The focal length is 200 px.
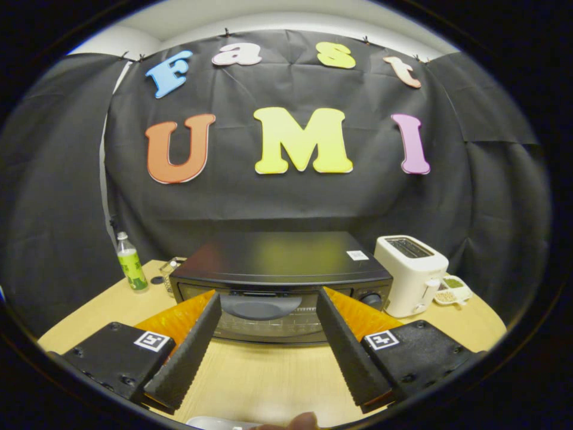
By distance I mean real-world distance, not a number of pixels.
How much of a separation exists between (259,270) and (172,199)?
539mm

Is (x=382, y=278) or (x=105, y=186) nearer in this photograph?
(x=382, y=278)

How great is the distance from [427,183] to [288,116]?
636 millimetres

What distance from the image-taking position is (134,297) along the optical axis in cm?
37.2

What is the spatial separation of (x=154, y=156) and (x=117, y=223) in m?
0.40

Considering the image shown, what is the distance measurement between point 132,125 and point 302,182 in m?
0.80

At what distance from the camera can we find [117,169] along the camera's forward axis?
573 millimetres

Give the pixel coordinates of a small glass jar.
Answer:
(171,269)

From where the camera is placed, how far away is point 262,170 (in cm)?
63.4

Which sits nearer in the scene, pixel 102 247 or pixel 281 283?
pixel 281 283

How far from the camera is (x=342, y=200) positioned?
0.64 meters

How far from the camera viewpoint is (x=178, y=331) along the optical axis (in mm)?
73

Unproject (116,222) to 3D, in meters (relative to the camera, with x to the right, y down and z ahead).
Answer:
(-0.770, 0.029, 0.638)

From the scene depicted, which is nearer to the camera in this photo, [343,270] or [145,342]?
[145,342]

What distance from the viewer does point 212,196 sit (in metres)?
0.63

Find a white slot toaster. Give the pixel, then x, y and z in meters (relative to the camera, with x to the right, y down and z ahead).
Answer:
(410, 273), at (0.242, 0.124, 0.303)

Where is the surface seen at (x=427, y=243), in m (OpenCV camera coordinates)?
(0.630, 0.136, 0.695)

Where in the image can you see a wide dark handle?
(261, 306)

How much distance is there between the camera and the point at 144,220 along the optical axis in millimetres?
623

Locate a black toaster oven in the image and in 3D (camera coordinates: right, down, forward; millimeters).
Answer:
(280, 263), at (-8, 83, 286)

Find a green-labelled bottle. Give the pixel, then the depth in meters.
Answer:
(131, 263), 0.378 meters

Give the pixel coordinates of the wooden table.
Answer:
(264, 382)

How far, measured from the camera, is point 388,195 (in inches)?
25.56
